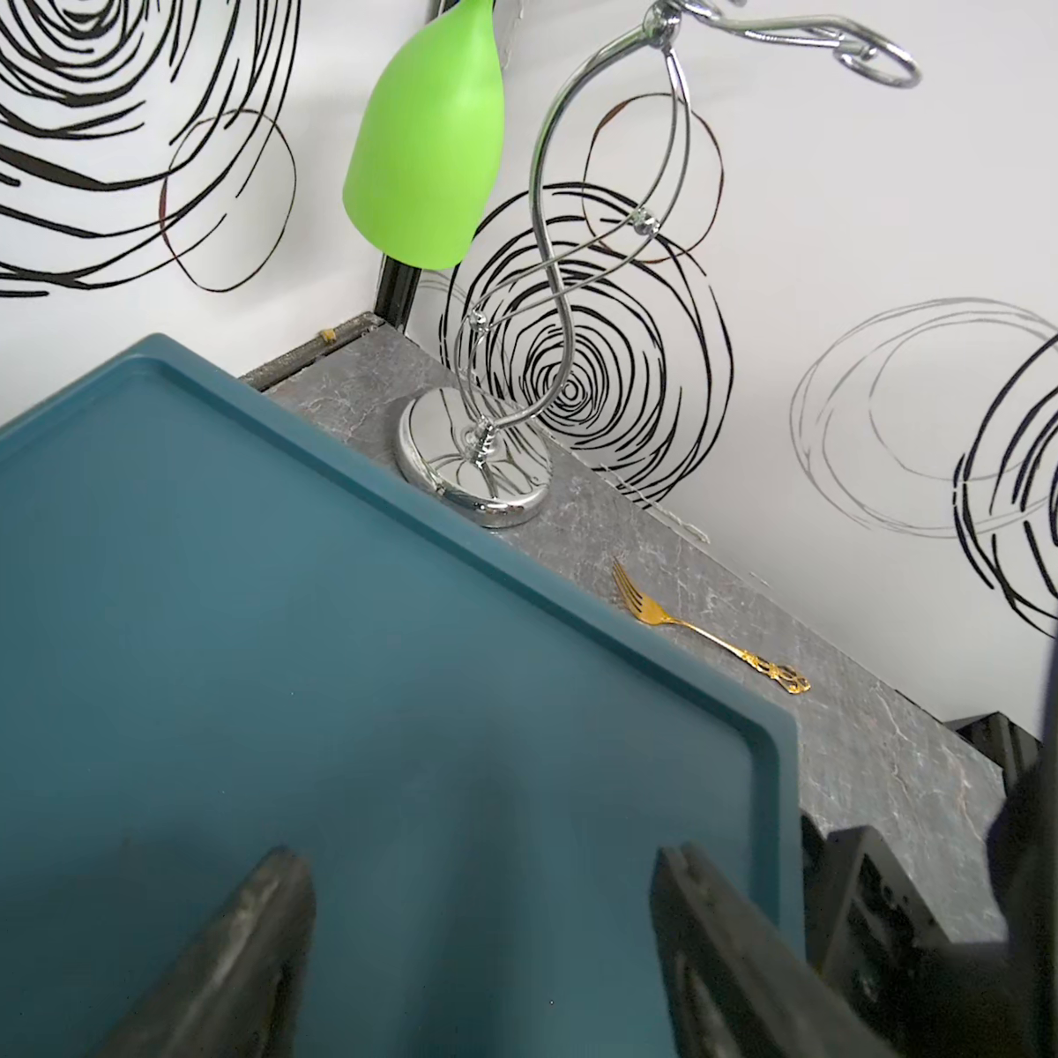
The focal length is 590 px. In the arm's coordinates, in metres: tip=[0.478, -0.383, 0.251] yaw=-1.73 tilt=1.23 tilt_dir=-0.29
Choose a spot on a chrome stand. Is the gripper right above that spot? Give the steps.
Chrome stand: at (471, 446)
Going straight down, the gripper lands at: (440, 903)
Error right in the image ≈ 0.071 m
Error up in the image ≈ 0.372 m
Image right, in the arm's axes = (cos(yaw), sin(yaw)) = (cos(-1.73), sin(-1.73)) = (-0.159, -0.987)
Image up, in the arm's axes = (-sin(yaw), cos(yaw)) = (0.987, -0.159)
Move = error right × image right + error up × image up = 0.071 × (-0.159, -0.987) + 0.372 × (0.987, -0.159) = (0.356, -0.129) m
Target = tip + move = (0.478, -0.383) + (0.356, -0.129) = (0.834, -0.512) m
Distance to move = √(0.356² + (-0.129)²) = 0.379 m
Lined up (within 0.02 m)? 0.379 ≥ 0.02, so no
